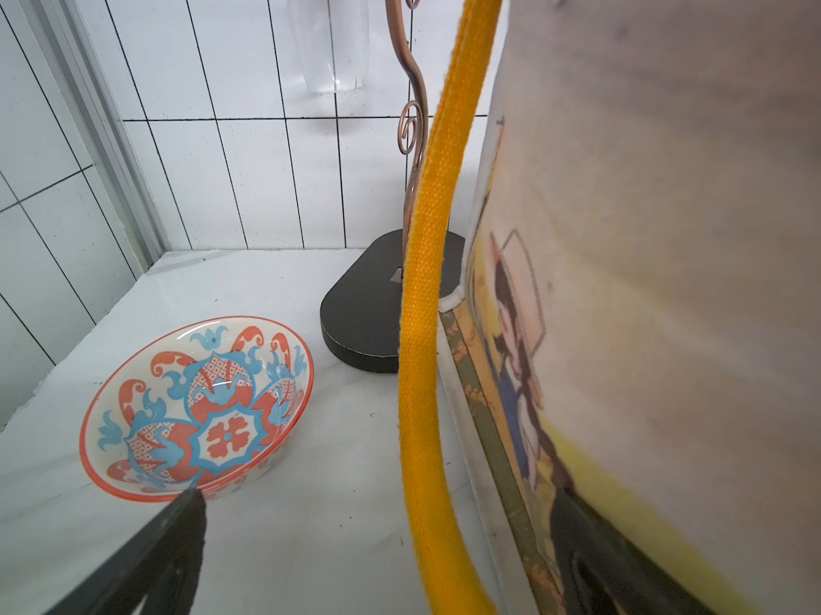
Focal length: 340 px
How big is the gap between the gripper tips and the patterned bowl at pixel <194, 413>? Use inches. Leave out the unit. 6.7
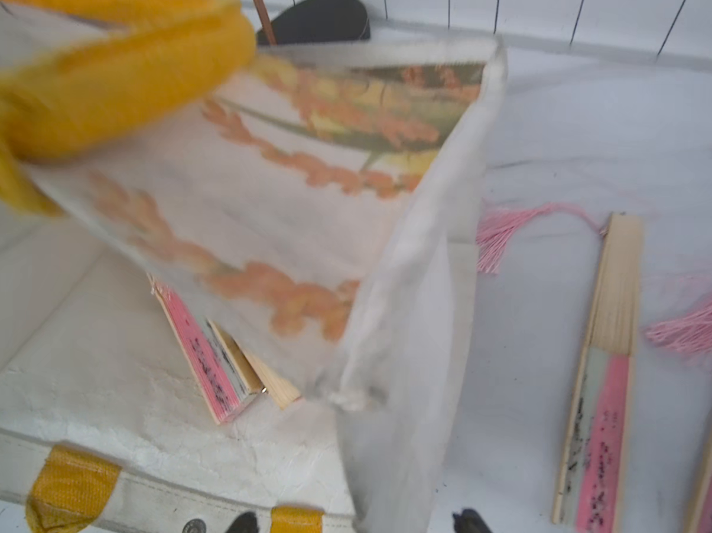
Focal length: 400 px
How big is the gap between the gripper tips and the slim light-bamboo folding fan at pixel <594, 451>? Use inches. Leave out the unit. 8.2
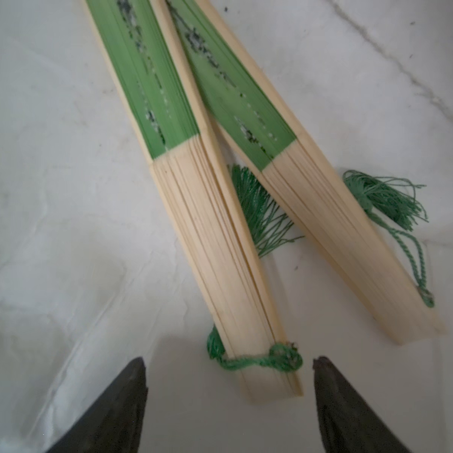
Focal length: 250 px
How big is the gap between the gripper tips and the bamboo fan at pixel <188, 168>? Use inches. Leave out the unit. 2.9
